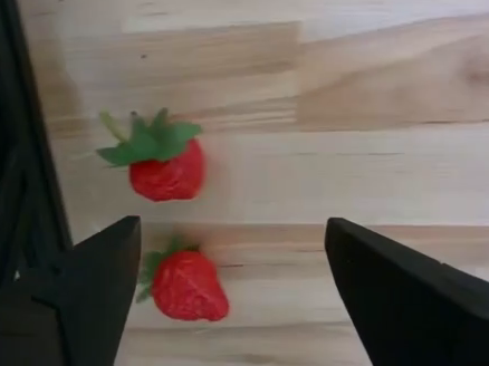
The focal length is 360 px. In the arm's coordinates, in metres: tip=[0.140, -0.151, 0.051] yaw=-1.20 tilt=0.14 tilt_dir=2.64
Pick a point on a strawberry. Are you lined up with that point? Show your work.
Strawberry: at (162, 154)
Going straight down, the gripper lands at: (238, 156)
Offset right in the image: about -0.031 m
Offset up in the image: about 0.006 m
Image right, in the arm's axes = (cos(yaw), sin(yaw)) = (cos(-1.20), sin(-1.20)) = (0.362, -0.932)
Image up, in the arm's axes = (-sin(yaw), cos(yaw)) = (0.932, 0.362)
Move = offset right * image right + offset up * image up = -0.031 * (0.362, -0.932) + 0.006 * (0.932, 0.362) = (-0.006, 0.031) m
Target = tip + move = (0.140, -0.151) + (-0.006, 0.031) = (0.134, -0.120) m
Length of the move = sqrt((-0.006)^2 + 0.031^2) = 0.032 m
Lined up (within 0.02 m)? 0.032 >= 0.02, so no
